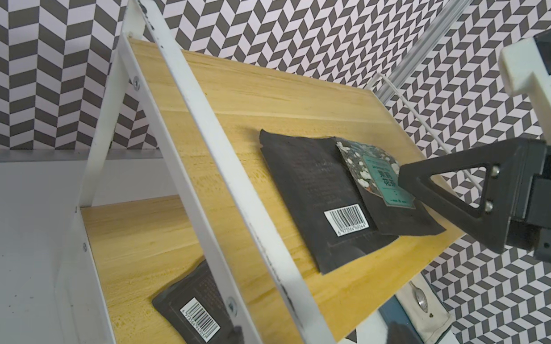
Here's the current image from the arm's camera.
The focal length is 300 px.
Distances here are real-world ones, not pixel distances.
- direct distance pixel 377,335–pixel 443,14: 72 cm
- closer to viewer pixel 3,220 vs pixel 377,335: pixel 3,220
- pixel 204,231 depth (from camera): 14 cm
- distance between pixel 204,231 and pixel 55,164: 45 cm
